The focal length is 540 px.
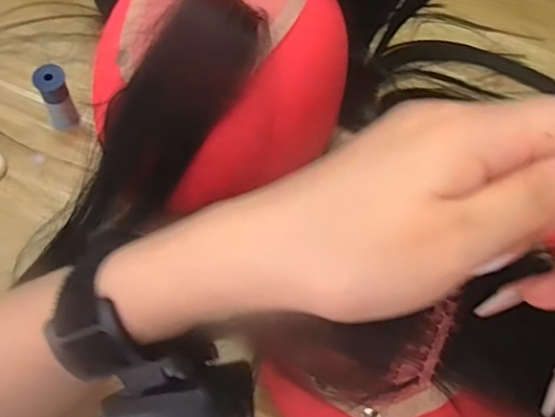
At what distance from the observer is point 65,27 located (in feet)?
1.479

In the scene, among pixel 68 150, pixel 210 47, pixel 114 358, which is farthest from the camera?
pixel 68 150

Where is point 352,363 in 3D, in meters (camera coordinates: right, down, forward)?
(0.036, 0.076, 0.265)

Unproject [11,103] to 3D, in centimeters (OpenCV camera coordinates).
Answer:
(-20.8, -8.2, 41.4)

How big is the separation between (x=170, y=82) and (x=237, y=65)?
39mm

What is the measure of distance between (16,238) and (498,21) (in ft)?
1.439

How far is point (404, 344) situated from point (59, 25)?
378 mm

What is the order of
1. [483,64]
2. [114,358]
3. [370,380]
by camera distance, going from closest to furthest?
[114,358], [370,380], [483,64]

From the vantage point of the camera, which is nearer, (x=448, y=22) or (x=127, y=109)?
(x=127, y=109)

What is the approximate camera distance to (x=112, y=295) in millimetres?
198

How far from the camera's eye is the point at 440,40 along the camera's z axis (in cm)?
48.6

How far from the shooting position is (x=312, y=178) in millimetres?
185

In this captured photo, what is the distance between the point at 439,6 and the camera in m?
0.500

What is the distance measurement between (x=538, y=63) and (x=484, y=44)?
0.047 meters

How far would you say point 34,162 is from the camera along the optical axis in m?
0.396

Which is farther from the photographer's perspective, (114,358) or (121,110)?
(121,110)

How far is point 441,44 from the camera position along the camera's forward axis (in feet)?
1.590

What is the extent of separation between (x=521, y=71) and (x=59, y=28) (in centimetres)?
39.2

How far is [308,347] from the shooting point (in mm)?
270

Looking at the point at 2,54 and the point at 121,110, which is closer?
the point at 121,110

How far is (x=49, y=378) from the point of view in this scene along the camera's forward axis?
286 millimetres

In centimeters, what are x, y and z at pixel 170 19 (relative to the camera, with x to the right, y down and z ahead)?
(-5.9, -10.5, 30.2)

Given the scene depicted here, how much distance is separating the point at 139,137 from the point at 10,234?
137 mm
